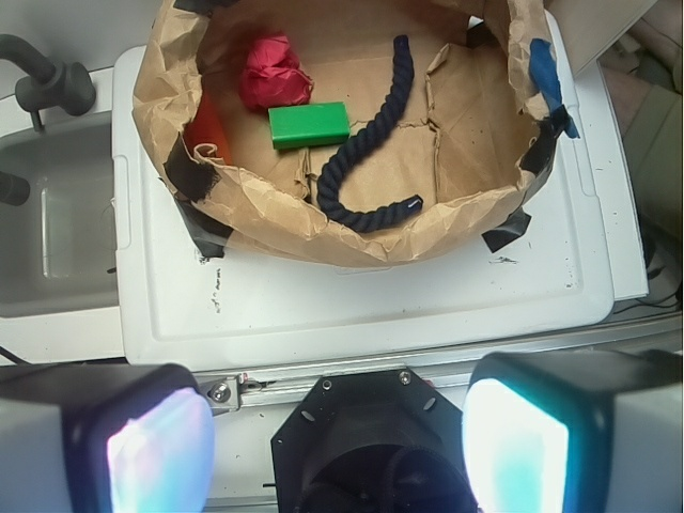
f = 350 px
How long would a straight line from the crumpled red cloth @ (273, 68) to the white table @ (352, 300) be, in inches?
7.3 in
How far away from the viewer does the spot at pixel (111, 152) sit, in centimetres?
32.5 cm
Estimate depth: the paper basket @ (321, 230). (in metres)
0.161 m
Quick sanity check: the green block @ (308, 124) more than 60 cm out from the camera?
no
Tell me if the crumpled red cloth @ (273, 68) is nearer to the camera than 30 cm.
yes
